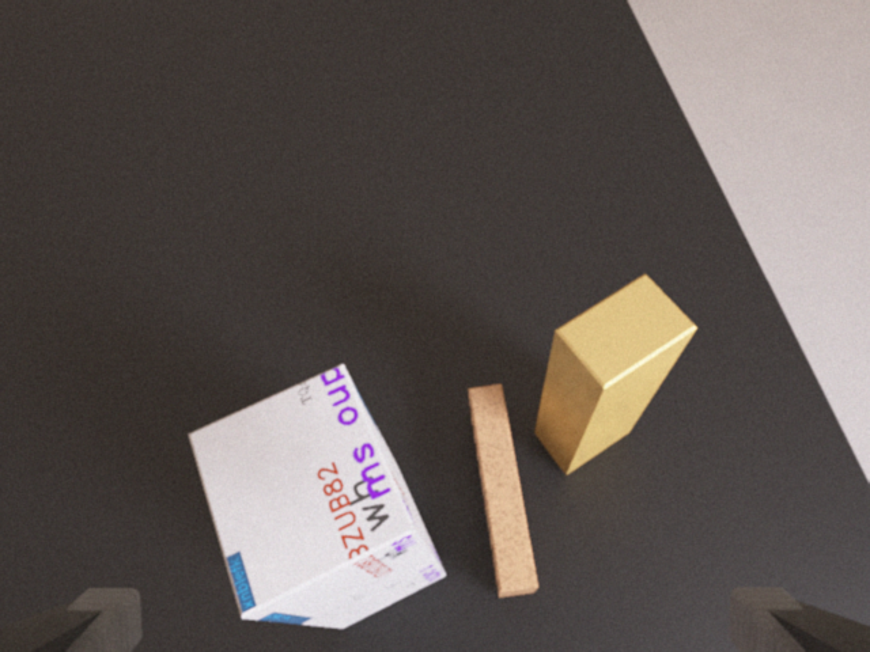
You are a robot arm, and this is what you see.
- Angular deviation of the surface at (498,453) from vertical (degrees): 90°
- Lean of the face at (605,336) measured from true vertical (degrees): 90°
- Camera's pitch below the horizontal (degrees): 63°
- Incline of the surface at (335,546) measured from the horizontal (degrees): 0°
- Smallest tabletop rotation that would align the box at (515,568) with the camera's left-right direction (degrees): 83°
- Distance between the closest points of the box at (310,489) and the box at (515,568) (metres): 0.021 meters
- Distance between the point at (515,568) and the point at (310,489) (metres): 0.108 meters
